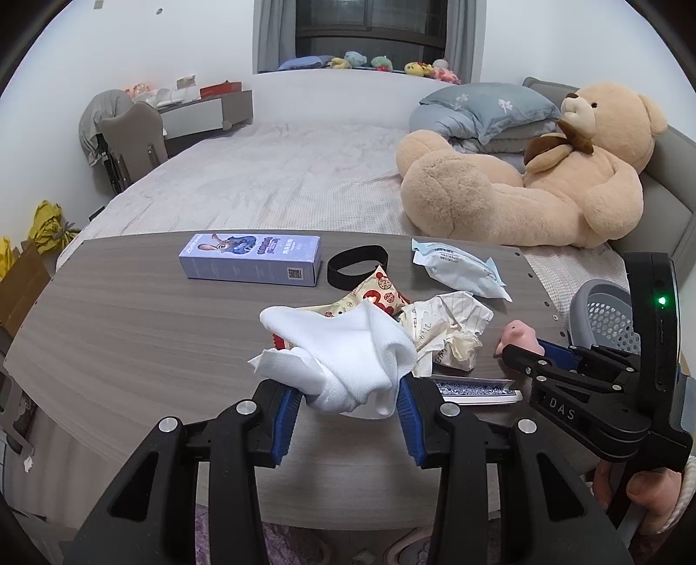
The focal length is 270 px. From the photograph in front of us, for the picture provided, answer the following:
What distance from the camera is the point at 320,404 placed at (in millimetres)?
97

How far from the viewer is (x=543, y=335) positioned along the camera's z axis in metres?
0.224

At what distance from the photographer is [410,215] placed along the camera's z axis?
18.83 inches

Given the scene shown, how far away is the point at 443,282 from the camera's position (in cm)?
26.0

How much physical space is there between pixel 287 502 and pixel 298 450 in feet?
0.123

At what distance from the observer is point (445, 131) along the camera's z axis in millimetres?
911

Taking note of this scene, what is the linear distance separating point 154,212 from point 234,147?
0.623 meters

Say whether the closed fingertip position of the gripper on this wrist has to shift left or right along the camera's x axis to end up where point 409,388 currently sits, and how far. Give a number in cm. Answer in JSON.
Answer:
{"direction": "right", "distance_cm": 2.3}

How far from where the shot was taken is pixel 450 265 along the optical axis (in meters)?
0.247

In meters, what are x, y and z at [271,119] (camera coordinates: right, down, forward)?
(-0.511, -1.140, 1.456)

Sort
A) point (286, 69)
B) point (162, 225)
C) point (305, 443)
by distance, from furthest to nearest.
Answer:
point (286, 69) → point (162, 225) → point (305, 443)

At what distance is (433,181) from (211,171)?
77.5 centimetres

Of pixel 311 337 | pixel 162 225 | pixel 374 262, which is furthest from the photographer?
pixel 162 225

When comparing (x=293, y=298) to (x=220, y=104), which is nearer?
(x=293, y=298)

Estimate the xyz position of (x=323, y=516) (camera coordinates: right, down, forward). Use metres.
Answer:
(-0.015, 0.137, 0.118)

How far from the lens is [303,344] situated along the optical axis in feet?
0.343

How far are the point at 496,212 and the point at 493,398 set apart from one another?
38.7 cm

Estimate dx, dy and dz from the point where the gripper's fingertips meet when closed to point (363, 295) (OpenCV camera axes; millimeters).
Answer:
(13, -31, 99)

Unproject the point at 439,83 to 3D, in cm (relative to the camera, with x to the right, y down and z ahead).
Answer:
(57.5, -131.8, 124.1)

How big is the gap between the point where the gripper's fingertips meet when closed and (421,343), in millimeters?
71

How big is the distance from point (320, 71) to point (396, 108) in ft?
1.779

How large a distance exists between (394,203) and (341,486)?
605 millimetres

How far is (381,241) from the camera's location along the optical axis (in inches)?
12.72

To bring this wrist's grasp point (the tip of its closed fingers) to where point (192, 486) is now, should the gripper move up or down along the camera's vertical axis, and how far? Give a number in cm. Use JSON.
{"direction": "down", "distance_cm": 2.5}

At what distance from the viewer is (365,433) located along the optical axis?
0.161 meters

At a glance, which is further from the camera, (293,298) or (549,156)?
(549,156)

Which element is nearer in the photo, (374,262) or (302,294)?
(302,294)
